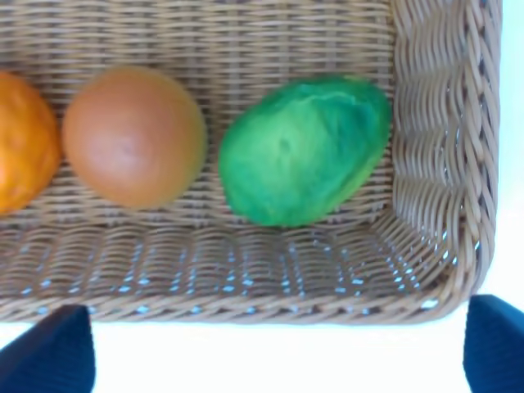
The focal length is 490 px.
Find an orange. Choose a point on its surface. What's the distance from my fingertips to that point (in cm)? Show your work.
Where the fingertips would meet: pixel (279, 327), depth ≈ 12.0 cm
Orange: pixel (29, 139), depth ≈ 23.2 cm
Ahead = object depth - fingertip depth = 23.2 - 12.0 = 11.2 cm
Right of the fingertips ≈ -11.2 cm
Down from the fingertips ≈ -5.9 cm
Distance = √(ahead² + right² + down²) = √(11.2² + (-11.2)² + (-5.9)²) = 16.9 cm
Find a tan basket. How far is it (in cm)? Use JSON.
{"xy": [404, 251], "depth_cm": 24.1}
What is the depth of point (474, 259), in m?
0.21
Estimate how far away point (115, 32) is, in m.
0.26
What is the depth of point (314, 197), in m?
0.21
